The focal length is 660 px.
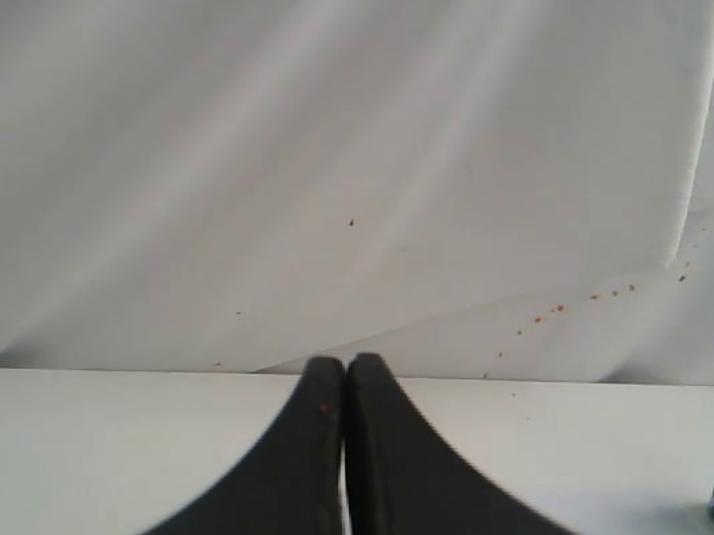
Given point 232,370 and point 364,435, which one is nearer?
point 364,435

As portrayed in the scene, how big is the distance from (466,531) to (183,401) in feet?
2.225

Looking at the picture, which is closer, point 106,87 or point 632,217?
point 106,87

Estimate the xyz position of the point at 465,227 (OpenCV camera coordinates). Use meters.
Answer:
(0.120, -0.045, 0.739)

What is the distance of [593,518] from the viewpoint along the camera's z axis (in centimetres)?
59.4

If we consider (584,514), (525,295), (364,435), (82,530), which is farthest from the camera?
(525,295)

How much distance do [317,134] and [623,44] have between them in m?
0.319

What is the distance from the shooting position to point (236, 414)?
688 millimetres

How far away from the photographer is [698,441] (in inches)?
29.27

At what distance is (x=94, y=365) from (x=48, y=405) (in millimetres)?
93

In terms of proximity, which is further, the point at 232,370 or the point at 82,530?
the point at 232,370

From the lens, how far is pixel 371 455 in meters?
0.084

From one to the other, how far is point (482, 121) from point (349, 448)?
627mm

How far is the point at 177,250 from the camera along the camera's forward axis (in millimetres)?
710

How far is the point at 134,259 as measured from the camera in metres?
0.709

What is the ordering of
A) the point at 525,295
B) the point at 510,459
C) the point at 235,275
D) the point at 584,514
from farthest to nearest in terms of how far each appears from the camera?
the point at 525,295
the point at 235,275
the point at 510,459
the point at 584,514

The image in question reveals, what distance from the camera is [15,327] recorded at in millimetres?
726

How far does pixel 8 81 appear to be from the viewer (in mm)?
614

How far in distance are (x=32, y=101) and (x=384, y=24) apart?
34.4 cm

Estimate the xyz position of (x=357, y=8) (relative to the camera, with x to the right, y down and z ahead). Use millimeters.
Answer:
(1, -246, 625)

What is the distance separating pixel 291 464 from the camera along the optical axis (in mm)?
79

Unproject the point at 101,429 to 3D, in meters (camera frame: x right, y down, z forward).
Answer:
(-0.247, 0.157, 0.639)

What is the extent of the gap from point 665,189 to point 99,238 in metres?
0.616
